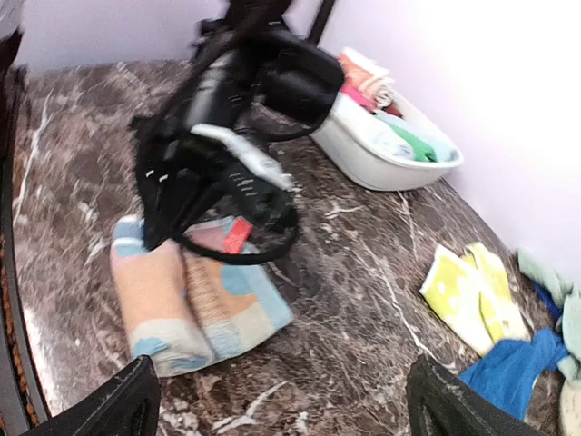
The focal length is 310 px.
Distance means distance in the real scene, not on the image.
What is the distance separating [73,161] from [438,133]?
0.608 m

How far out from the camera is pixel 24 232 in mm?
228

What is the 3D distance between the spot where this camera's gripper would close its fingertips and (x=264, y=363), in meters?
0.155

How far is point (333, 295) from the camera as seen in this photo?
303mm

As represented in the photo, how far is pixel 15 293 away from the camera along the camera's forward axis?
0.622 ft

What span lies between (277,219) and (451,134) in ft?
1.834

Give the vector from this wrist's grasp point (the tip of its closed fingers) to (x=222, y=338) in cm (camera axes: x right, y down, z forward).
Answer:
(-4.5, 3.8, 12.7)

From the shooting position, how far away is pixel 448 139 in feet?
1.716

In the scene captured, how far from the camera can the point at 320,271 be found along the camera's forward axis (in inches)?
12.56

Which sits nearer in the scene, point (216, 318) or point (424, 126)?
point (216, 318)

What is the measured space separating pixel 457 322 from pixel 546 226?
0.350m

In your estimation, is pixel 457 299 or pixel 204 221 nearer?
pixel 204 221

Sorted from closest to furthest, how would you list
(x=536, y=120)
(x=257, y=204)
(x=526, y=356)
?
(x=257, y=204)
(x=526, y=356)
(x=536, y=120)

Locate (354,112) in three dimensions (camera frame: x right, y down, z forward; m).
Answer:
(0.109, -0.160, 0.440)

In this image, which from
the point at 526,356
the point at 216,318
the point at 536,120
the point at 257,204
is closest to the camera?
the point at 257,204

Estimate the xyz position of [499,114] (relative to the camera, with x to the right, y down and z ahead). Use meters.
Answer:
(0.424, -0.202, 0.480)

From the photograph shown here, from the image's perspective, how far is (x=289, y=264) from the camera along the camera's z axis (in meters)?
0.313

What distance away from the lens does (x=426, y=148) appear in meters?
0.432

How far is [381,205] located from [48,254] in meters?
0.419

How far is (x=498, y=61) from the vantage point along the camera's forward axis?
17.60 inches

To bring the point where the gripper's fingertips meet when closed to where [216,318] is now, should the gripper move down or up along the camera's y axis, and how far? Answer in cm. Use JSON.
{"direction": "down", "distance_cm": 2.6}

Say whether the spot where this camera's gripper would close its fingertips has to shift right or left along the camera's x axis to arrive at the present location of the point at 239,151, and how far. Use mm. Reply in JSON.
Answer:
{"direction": "left", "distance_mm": 28}

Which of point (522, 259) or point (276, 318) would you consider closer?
point (276, 318)

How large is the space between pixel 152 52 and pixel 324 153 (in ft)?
1.444

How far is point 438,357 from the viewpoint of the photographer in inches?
11.25

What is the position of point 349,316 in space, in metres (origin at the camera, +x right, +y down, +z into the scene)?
(0.067, 0.096, 0.291)

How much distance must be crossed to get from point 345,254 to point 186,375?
0.216 metres
